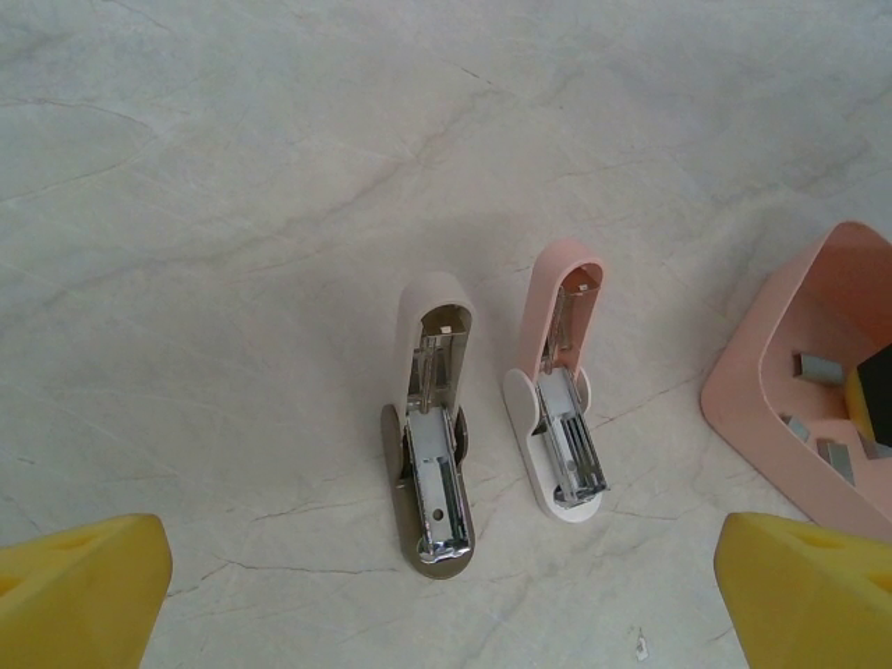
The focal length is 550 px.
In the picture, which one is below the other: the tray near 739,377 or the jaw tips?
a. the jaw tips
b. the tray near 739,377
a. the jaw tips
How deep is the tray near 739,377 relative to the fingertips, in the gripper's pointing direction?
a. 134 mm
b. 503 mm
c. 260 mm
a. 134 mm
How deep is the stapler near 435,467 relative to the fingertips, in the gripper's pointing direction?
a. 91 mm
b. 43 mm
a. 91 mm
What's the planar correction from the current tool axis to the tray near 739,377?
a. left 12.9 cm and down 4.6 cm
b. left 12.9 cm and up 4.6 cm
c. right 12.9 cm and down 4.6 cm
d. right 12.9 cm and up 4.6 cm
c. right 12.9 cm and down 4.6 cm
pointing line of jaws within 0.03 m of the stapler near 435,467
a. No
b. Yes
a. No
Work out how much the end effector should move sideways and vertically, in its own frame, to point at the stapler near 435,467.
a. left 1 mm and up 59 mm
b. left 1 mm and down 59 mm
b. left 1 mm and down 59 mm
